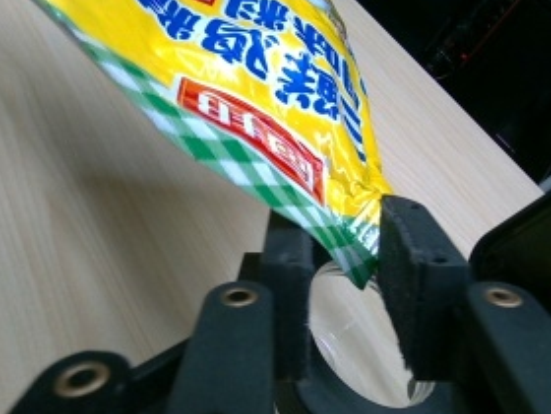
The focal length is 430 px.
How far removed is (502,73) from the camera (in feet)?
5.542

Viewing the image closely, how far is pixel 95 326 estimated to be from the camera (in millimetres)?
194

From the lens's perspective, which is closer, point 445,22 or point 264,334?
point 264,334

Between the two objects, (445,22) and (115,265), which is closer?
(115,265)

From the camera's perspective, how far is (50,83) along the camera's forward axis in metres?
0.273

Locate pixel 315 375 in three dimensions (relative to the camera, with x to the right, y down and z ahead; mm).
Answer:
(12, 51, 130)

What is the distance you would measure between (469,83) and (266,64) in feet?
6.471

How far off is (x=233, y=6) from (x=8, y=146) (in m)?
0.173

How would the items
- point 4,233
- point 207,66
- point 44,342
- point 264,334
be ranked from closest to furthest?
point 264,334 → point 207,66 → point 44,342 → point 4,233

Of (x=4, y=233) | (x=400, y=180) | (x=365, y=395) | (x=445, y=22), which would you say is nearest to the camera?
(x=4, y=233)

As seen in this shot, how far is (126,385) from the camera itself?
59 mm

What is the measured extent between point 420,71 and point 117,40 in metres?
0.574

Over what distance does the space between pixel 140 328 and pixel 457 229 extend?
11.18 inches

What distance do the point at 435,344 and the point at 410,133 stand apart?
406mm

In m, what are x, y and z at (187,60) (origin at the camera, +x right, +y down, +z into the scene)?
(-0.020, -0.033, 0.098)

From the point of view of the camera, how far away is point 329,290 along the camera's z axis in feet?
0.866

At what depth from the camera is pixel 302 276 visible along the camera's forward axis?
0.256 ft

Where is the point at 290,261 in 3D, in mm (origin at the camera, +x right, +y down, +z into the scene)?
(3, 10, 80)

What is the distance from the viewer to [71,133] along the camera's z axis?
0.841ft

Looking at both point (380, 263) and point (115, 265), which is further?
point (115, 265)

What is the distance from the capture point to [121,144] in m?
0.267

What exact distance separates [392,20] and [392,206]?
169.8cm

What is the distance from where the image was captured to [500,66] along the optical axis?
1.699 metres
